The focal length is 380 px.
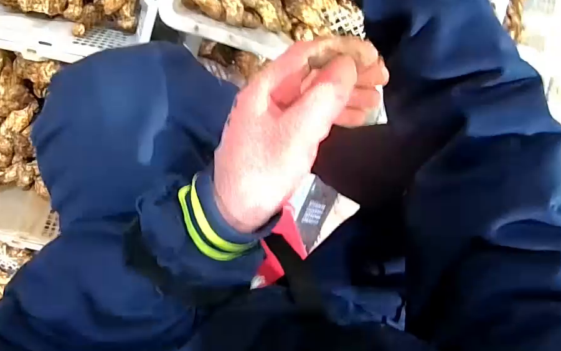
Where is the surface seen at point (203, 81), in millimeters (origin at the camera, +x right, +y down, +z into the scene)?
(-61, -75, 297)

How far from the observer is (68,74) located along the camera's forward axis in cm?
24.8

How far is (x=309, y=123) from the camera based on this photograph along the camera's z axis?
212 mm

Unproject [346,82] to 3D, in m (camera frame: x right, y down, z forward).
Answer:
(0.039, -0.053, 0.216)

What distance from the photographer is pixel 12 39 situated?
1.451 feet

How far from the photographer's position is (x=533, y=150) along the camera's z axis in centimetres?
23.3

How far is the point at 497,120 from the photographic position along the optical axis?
0.241m

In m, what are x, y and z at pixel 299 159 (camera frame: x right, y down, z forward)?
(0.011, -0.009, 0.215)

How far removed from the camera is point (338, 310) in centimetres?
42.9

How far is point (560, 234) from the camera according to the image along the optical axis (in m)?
0.198

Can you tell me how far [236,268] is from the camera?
254mm

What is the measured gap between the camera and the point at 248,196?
0.716 feet

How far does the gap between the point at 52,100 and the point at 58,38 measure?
319 millimetres
